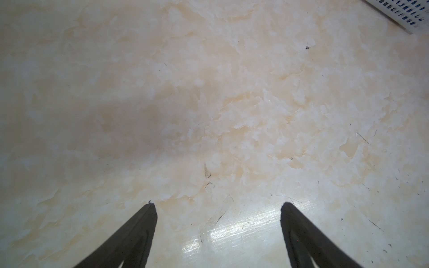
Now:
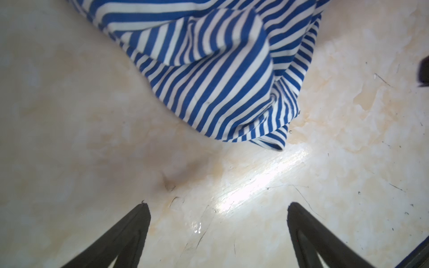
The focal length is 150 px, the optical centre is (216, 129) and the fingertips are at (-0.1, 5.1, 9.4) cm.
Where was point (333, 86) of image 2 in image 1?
[324, 134]
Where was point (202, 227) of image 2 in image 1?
[222, 209]
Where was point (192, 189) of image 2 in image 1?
[220, 180]
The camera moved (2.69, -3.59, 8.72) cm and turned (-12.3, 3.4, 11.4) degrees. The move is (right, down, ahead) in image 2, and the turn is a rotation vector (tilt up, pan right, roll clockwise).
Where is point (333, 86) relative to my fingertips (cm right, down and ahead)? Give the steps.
Match in image 1: (324, 134)
Lens distortion: small
With the camera's turn undone = (324, 134) rotated by (12.3, -3.4, -11.4) degrees = (310, 82)
Parallax in x = 310 − 333 = -23 px
Pixels from centre = 310 − 216 = 94 px
Depth = (focal length × move right − pixels from centre × move ahead) ÷ parallax = (150 × 2.69 − 94 × 8.72) ÷ (-23) = (403.5 − 819.68) ÷ (-23) = -416.18 ÷ (-23) = 18.1 cm
Right of the camera ≈ 14.1 cm
Down from the camera ≈ -4.9 cm
From the fingertips = (right, down, depth) − fingertips = (14.1, -4.9, 18.1) − (-0.1, 5.1, 9.4) = (14.2, -10.0, 8.7) cm
Between the fingers? no
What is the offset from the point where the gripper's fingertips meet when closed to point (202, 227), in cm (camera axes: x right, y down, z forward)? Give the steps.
Match in image 1: (222, 209)
Lens distortion: small
With the camera's turn undone = (222, 209) rotated by (12.3, -3.4, -11.4) degrees = (224, 170)
Parallax in y = 170 − 227 = -57 px
Pixels from centre = 170 − 129 = 41 px
Depth = (focal length × move down − pixels from centre × move ahead) ÷ parallax = (150 × (-3.59) − 41 × 8.72) ÷ (-57) = (-538.5 − 357.52) ÷ (-57) = -896.02 ÷ (-57) = 15.7 cm
Right of the camera ≈ -1.5 cm
Down from the camera ≈ 9.6 cm
From the fingertips = (right, down, depth) − fingertips = (-1.5, 9.6, 15.7) − (-0.1, 5.1, 9.4) = (-1.4, 4.5, 6.3) cm
Between the fingers? no
